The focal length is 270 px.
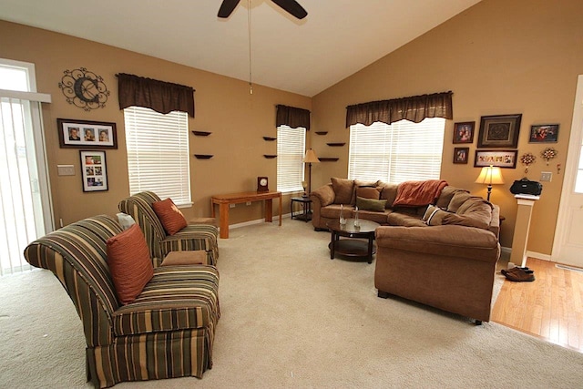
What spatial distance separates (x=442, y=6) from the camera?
4020 millimetres

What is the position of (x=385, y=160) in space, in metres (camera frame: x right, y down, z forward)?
(1.93, -0.69, 5.43)

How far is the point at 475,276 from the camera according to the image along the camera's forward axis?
2.19m

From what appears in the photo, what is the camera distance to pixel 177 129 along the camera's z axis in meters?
4.28

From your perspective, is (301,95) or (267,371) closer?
(267,371)

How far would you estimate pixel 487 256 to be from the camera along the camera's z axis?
83.0 inches

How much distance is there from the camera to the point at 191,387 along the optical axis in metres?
1.62

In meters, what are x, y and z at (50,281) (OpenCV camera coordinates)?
(-2.68, 0.97, 2.95)

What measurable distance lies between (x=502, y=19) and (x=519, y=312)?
4071mm

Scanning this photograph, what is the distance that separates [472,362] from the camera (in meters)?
1.85

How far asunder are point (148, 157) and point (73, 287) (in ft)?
9.51

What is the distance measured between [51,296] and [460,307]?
12.7 feet

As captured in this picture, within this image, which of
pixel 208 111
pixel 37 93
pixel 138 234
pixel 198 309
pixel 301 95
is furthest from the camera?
pixel 301 95

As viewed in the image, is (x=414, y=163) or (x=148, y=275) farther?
(x=414, y=163)

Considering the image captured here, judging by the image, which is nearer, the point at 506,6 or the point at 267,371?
the point at 267,371

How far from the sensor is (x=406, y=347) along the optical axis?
6.49 feet

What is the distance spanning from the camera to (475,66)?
165 inches

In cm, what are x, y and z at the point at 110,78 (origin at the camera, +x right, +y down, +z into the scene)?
(-241, -154, 353)

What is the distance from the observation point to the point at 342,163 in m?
6.02

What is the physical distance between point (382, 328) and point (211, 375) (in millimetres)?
1360

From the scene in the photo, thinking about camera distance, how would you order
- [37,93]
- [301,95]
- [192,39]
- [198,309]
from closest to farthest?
[198,309] < [37,93] < [192,39] < [301,95]

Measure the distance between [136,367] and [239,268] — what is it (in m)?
1.76

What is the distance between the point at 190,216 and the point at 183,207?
0.23m
